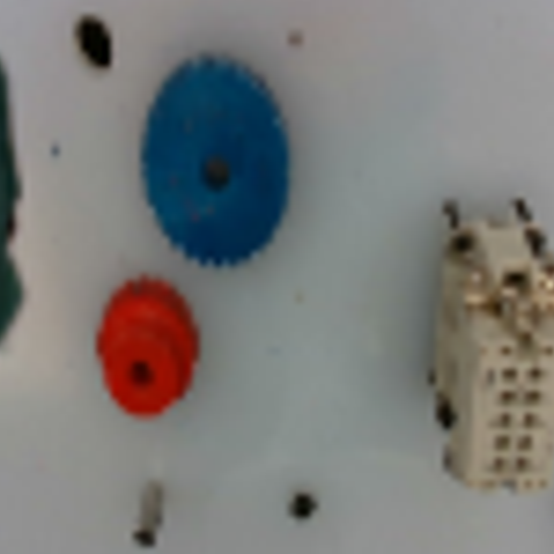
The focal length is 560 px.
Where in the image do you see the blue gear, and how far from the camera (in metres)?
(217, 158), 0.264 metres

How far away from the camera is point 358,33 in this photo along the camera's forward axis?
25.3cm

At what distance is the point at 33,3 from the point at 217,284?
0.184m

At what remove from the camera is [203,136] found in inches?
10.27

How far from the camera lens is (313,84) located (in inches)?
10.35

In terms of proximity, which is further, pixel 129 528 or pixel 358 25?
pixel 129 528

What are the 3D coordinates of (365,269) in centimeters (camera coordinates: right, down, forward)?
(4.7, -0.4, 29.1)

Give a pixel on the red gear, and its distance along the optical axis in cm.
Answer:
(144, 343), 28.2 cm

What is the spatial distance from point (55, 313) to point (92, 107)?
12.4cm

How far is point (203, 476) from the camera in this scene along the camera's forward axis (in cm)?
33.9

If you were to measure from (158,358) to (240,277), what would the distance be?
0.200 ft

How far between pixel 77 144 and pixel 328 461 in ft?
0.774

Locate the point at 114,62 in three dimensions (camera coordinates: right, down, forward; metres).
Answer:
(-0.085, -0.112, 0.272)

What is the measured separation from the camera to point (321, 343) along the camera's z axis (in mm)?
304

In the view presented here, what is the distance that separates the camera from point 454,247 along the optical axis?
0.268 metres

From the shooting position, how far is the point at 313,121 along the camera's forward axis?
0.269m

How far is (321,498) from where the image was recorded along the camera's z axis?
0.337m
